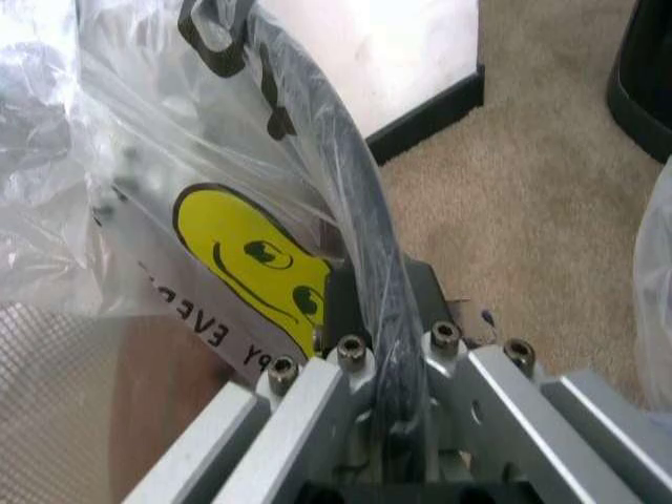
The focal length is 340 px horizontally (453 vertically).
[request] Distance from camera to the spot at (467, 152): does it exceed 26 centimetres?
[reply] yes
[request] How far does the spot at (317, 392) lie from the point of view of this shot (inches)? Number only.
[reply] 2.9
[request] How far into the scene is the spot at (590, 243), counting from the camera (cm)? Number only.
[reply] 42.2
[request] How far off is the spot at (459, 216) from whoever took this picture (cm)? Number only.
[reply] 49.5
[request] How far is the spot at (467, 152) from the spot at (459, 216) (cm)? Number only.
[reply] 9.8
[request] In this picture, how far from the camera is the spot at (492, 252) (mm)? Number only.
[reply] 456
